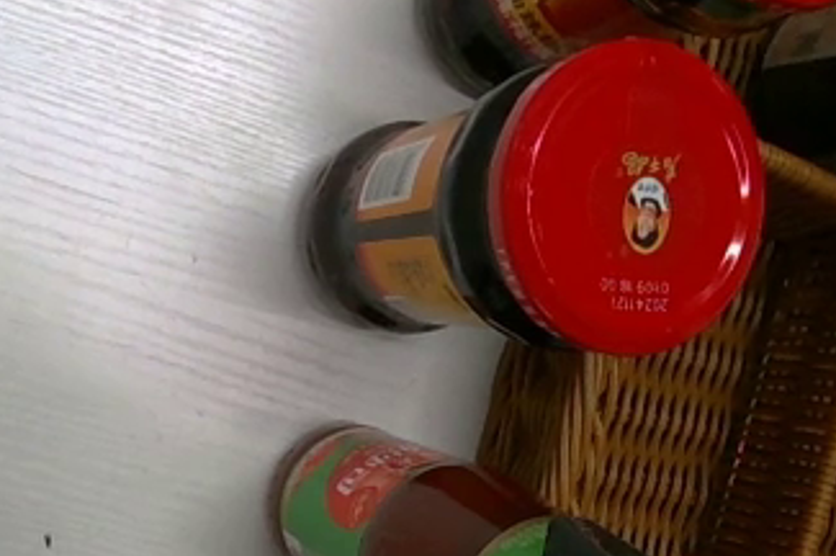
What's the camera depth reading for the dark jar at <585, 209>?
about 20.6 cm

What is the true 3D distance from the dark jar at <585, 209> to the wicker tray at <819, 459>?
about 18.6 cm

Judging by the image, how wide do you think the dark jar at <585, 209> is?
about 5.8 cm

